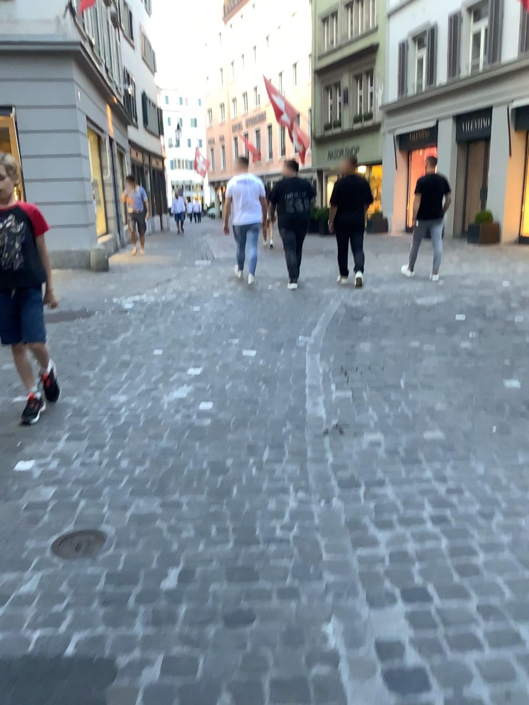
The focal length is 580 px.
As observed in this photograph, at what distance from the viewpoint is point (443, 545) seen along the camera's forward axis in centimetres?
205

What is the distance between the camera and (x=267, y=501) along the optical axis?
7.86 feet

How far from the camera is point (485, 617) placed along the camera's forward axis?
169 cm

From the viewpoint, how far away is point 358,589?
184cm

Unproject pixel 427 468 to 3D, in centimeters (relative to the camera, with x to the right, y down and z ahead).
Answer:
(74, 56, 264)

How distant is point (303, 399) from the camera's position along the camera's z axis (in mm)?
3676

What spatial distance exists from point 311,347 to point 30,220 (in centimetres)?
254

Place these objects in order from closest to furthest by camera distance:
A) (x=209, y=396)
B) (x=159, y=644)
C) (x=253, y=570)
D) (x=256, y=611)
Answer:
(x=159, y=644) → (x=256, y=611) → (x=253, y=570) → (x=209, y=396)

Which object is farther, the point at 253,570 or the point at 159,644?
the point at 253,570

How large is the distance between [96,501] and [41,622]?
71 centimetres

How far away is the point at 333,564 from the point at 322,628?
31 cm

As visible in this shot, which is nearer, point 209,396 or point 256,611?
point 256,611

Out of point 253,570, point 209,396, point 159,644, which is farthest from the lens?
point 209,396

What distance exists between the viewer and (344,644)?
1.61 metres

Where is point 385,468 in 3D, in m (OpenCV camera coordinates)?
(0.56, 0.56, 2.67)

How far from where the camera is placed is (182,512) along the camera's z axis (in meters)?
2.30

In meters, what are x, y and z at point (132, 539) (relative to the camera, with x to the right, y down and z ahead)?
(-0.47, 0.70, 2.10)

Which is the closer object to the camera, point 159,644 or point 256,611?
point 159,644

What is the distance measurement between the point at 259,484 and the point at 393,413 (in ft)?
3.75

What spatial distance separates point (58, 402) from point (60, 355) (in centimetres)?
115

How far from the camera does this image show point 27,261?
3125 millimetres

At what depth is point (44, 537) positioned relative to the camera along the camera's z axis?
7.00ft

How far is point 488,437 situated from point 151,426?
1751 mm
